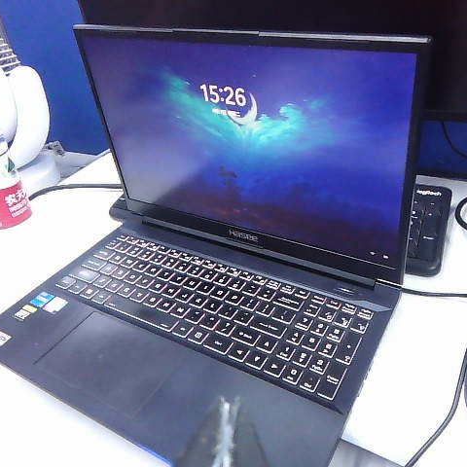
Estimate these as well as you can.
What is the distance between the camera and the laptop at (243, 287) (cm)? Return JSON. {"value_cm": 46.5}
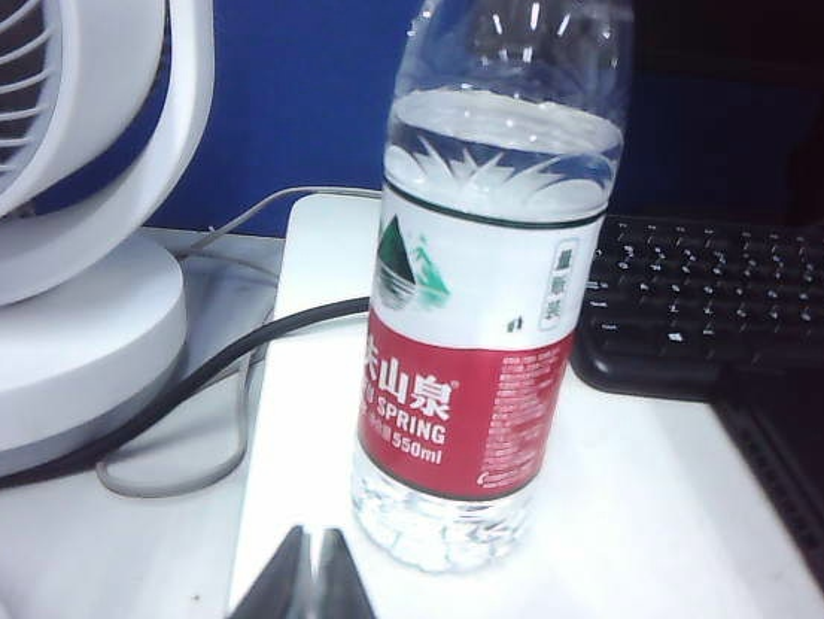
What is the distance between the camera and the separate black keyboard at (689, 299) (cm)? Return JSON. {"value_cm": 36.9}
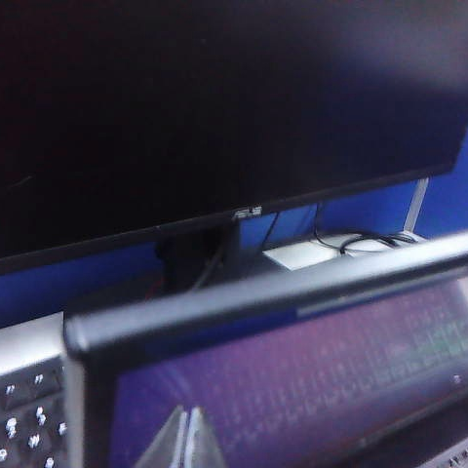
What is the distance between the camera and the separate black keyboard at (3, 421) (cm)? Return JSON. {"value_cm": 30.0}
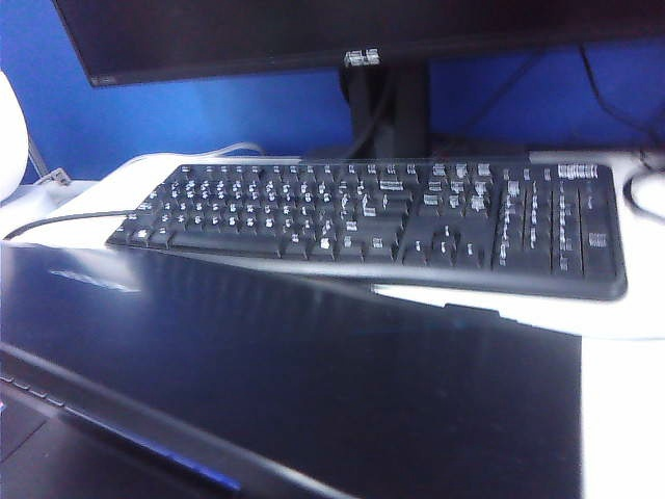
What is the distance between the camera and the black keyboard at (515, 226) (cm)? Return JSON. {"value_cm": 35.9}
